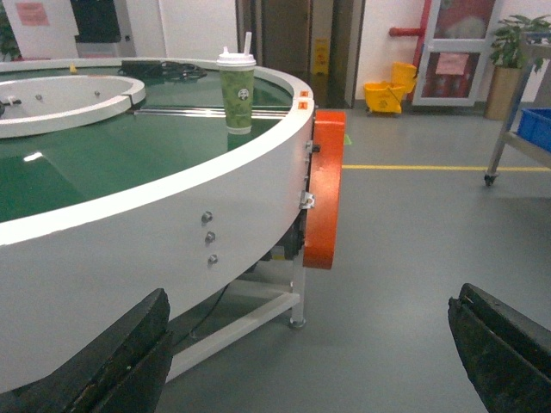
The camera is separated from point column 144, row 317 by 83 mm.
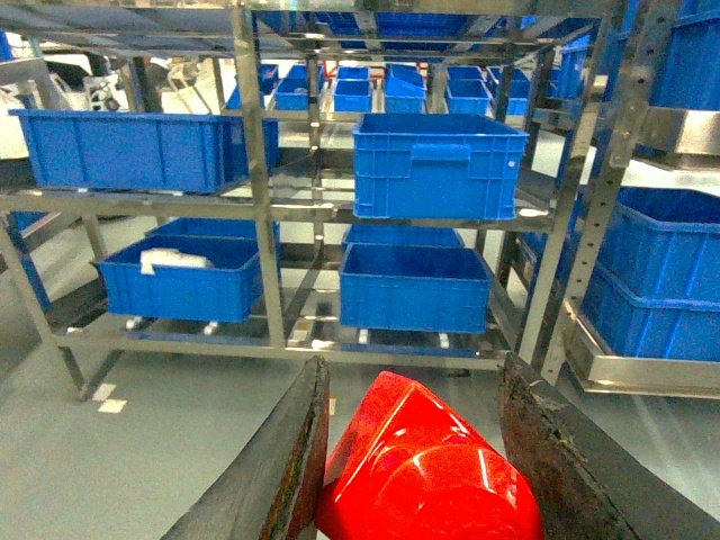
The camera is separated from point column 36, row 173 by 1056 mm.
